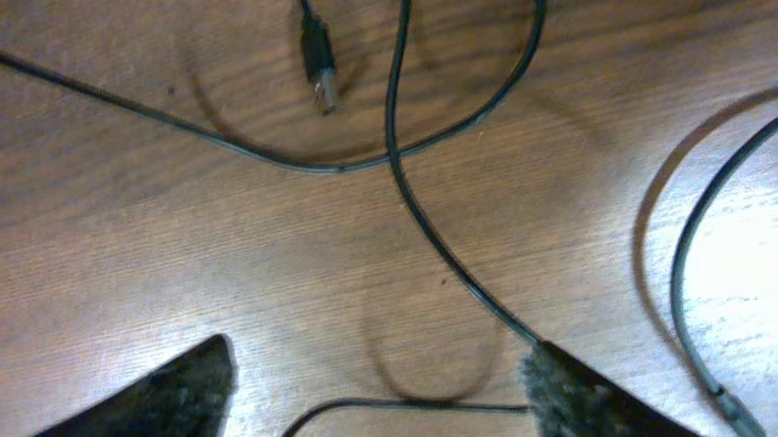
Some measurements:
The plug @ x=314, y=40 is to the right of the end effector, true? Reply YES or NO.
NO.
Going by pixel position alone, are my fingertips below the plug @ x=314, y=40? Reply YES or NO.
YES.
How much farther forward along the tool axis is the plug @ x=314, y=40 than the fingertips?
About 87 millimeters.
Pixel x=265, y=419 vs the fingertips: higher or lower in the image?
Lower.
